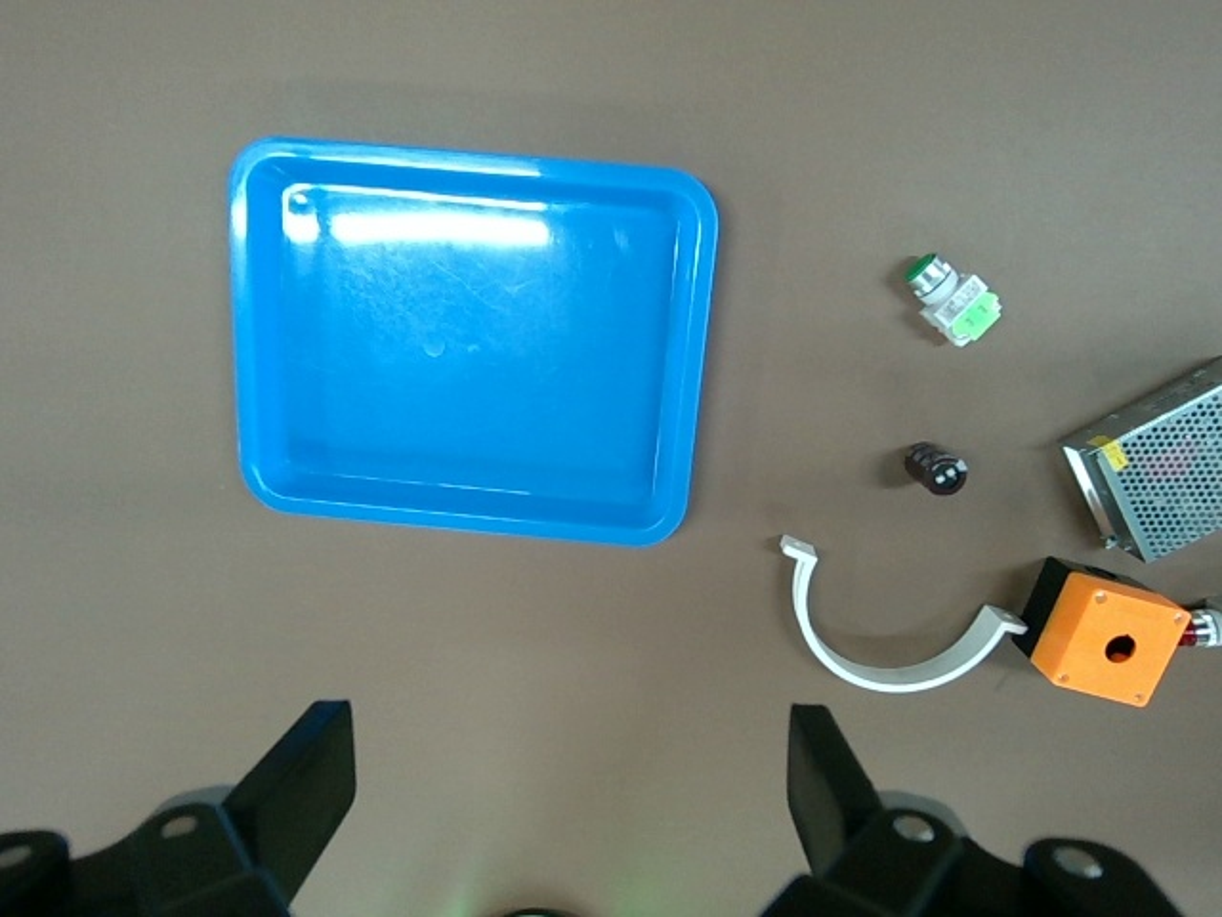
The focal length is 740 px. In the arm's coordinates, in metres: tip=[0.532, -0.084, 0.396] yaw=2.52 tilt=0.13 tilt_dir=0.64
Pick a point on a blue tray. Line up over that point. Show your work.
Blue tray: pixel (472, 329)
Where the gripper would land: (624, 434)
Error right in the image ~ -0.109 m
Error up in the image ~ 0.080 m
Image right, in the arm's axes = (cos(yaw), sin(yaw)) = (cos(2.52), sin(2.52)) = (-0.813, 0.582)
Image up, in the arm's axes = (-sin(yaw), cos(yaw)) = (-0.582, -0.813)
Move = error right * image right + error up * image up = -0.109 * (-0.813, 0.582) + 0.080 * (-0.582, -0.813) = (0.042, -0.128) m
Target = tip + move = (0.532, -0.084) + (0.042, -0.128) = (0.574, -0.212) m
Length of the move = sqrt(0.042**2 + (-0.128)**2) = 0.135 m
Lined up before moving (within 0.02 m)? 0.135 >= 0.02, so no
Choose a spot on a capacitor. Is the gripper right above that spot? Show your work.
Capacitor: pixel (930, 467)
Where the gripper would land: (624, 434)
Error right in the image ~ 0.213 m
Error up in the image ~ -0.018 m
Image right, in the arm's axes = (cos(yaw), sin(yaw)) = (cos(2.52), sin(2.52)) = (-0.813, 0.582)
Image up, in the arm's axes = (-sin(yaw), cos(yaw)) = (-0.582, -0.813)
Move = error right * image right + error up * image up = 0.213 * (-0.813, 0.582) + (-0.018) * (-0.582, -0.813) = (-0.163, 0.139) m
Target = tip + move = (0.532, -0.084) + (-0.163, 0.139) = (0.369, 0.055) m
Length of the move = sqrt((-0.163)**2 + 0.139**2) = 0.214 m
Lined up (within 0.02 m)? 0.214 >= 0.02, so no
